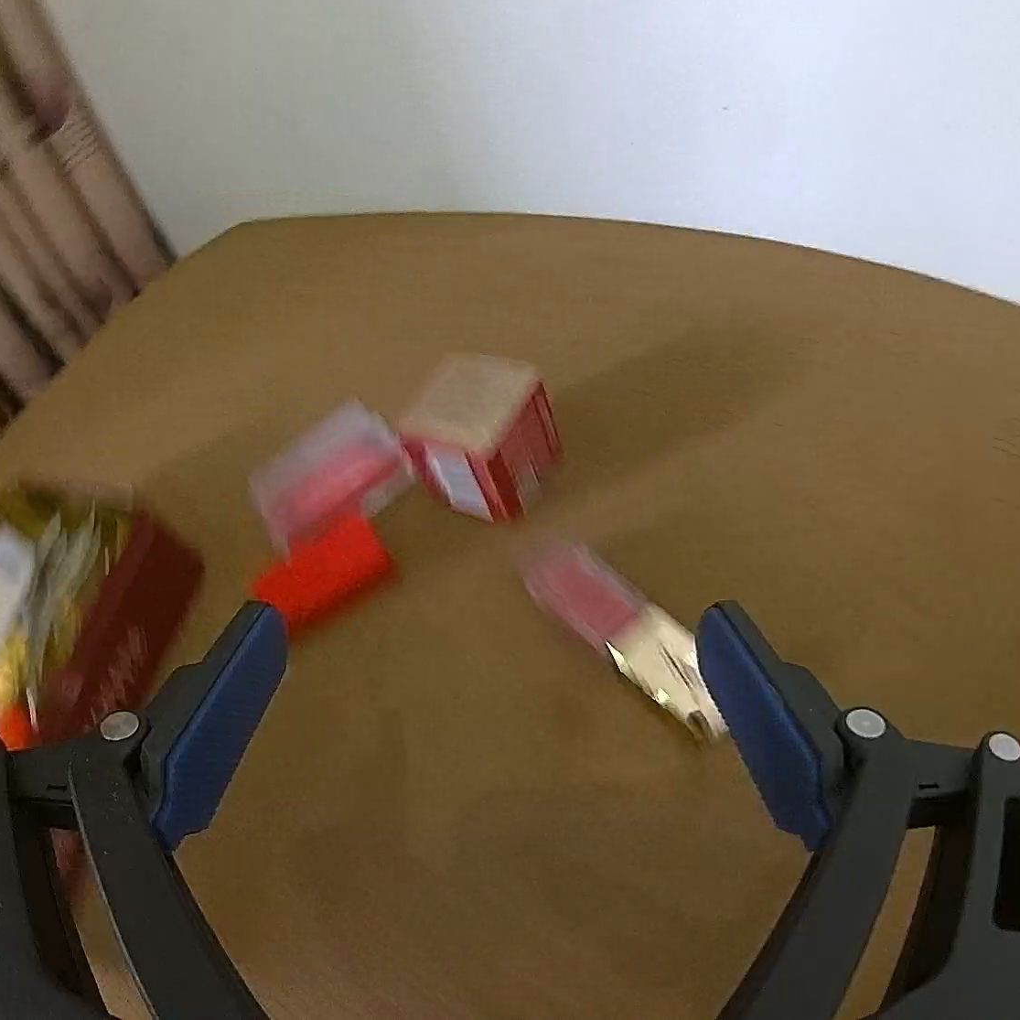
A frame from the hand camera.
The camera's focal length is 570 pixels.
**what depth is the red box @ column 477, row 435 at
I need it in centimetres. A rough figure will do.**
Around 21 centimetres

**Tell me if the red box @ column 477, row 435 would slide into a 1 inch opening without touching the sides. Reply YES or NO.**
NO

